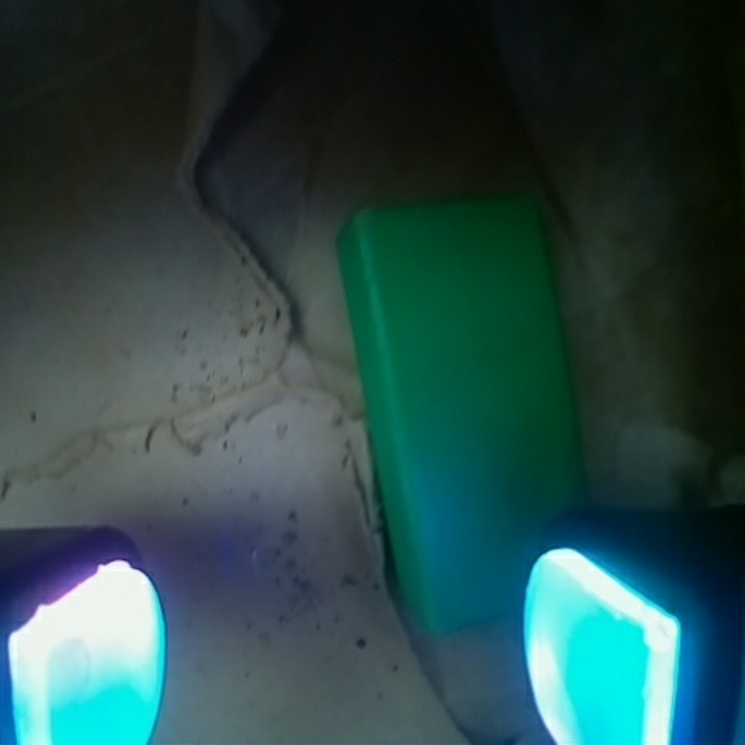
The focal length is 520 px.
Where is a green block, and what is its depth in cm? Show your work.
Pixel: (450, 295)
Endpoints: (435, 205), (506, 611)
Apparent span = sqrt((506 - 435)**2 + (611 - 205)**2) = 412 px
Actual span ~ 6.1 cm
Depth = focal length * actual span / apparent span = 520 * 6.1 / 412 = 7.7 cm
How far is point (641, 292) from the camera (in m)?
0.097
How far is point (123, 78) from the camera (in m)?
0.094
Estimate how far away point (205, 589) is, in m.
0.093
